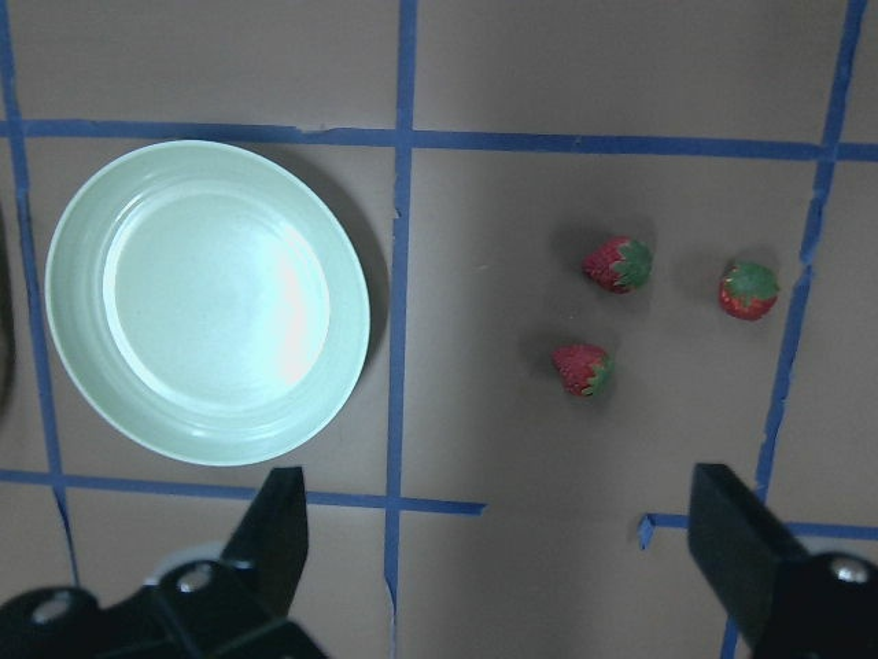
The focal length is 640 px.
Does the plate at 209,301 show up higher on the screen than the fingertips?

Yes

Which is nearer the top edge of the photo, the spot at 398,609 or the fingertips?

The fingertips

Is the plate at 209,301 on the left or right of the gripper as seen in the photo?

Left

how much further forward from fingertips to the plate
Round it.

0.24 metres

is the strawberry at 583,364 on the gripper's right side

Yes

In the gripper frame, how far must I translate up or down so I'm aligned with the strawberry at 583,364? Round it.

0.03 metres down

